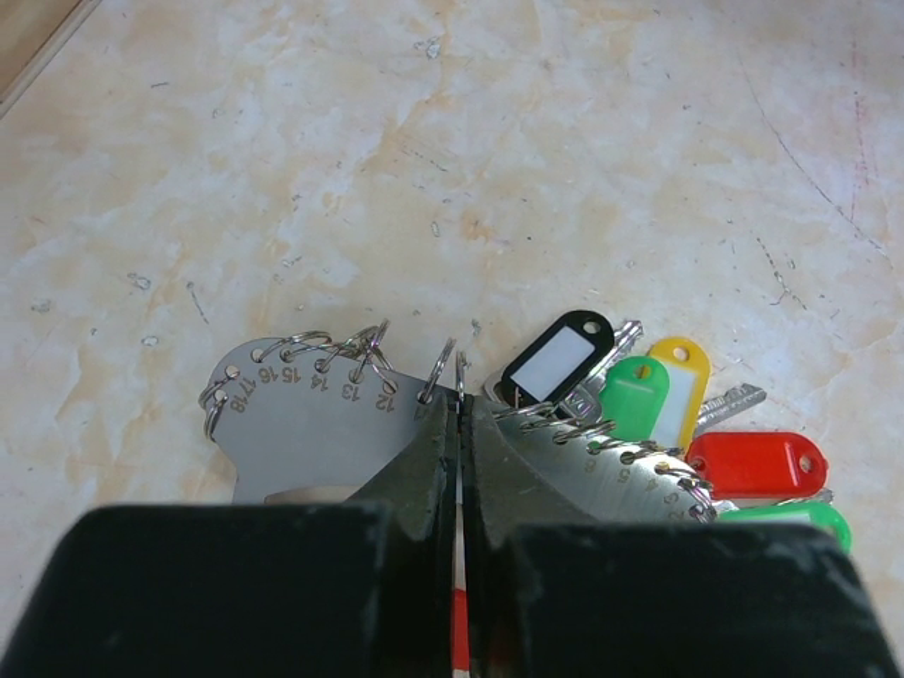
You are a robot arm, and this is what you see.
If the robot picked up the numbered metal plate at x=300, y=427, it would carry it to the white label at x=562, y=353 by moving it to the right in the frame.
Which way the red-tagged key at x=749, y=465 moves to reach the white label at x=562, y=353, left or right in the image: left.
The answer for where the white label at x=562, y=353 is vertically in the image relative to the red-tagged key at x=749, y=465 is up.
